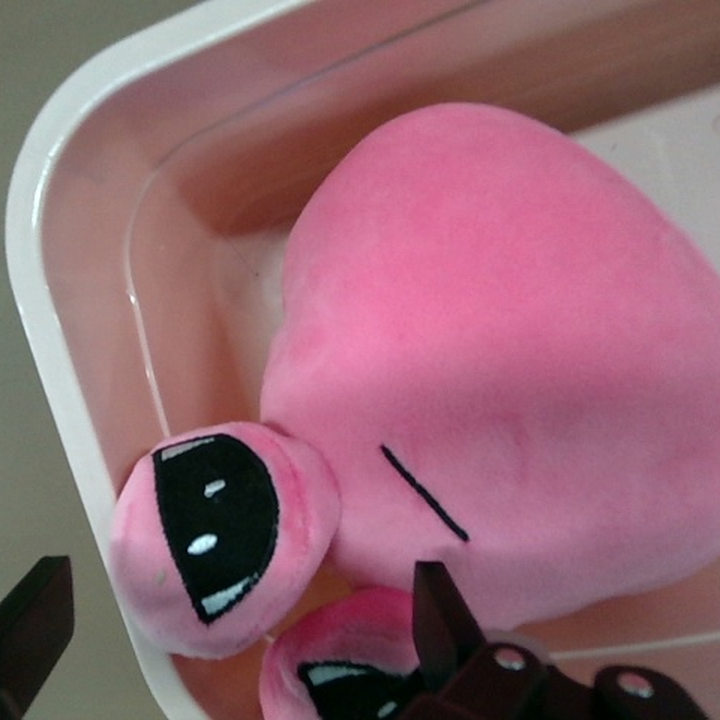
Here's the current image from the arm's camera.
**To get my fingers lined up with the toy, which way and how far do I move sideways? Roughly is fine.**
right by 3 in

